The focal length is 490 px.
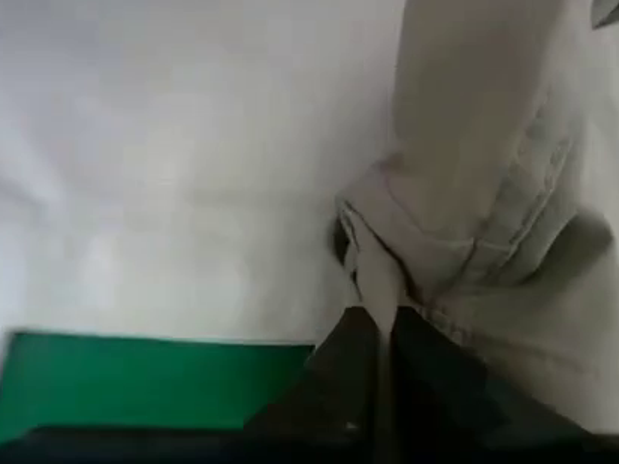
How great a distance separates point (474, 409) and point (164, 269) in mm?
81

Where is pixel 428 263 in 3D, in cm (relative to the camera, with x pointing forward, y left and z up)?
(11.8, -2.9, -0.8)

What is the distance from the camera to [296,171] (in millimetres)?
140

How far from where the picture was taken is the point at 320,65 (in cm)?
15.4

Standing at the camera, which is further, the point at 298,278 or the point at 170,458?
the point at 298,278

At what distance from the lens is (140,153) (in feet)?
0.41

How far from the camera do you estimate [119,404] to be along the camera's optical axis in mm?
109

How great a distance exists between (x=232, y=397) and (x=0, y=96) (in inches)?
3.55

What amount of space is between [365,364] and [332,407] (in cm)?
1.6

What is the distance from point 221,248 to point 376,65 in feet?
0.28

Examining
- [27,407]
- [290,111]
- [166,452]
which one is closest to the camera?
[166,452]

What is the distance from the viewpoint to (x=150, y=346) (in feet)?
0.38

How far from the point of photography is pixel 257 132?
139 millimetres

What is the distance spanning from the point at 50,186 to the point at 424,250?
89mm

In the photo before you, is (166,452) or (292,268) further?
(292,268)

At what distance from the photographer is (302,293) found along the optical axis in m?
0.13

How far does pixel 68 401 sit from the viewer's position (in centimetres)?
10.6

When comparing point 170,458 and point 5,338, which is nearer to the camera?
point 170,458

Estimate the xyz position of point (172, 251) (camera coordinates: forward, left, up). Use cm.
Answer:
(12.0, 3.4, -0.5)

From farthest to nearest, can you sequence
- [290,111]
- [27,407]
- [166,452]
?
[290,111], [27,407], [166,452]

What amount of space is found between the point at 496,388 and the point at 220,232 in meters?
0.08

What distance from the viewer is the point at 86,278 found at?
110 millimetres

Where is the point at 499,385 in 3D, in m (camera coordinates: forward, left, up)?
(0.068, -0.027, -0.022)
